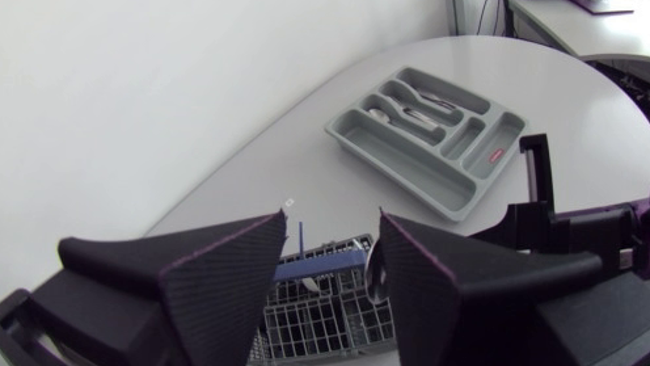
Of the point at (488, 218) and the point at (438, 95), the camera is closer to the point at (488, 218).
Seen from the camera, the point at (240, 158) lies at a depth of 0.776 meters.
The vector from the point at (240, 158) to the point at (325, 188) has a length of 0.289 meters.
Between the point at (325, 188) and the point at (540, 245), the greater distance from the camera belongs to the point at (325, 188).
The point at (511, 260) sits 0.049 meters from the camera.
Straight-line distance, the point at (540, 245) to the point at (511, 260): 0.130 meters.
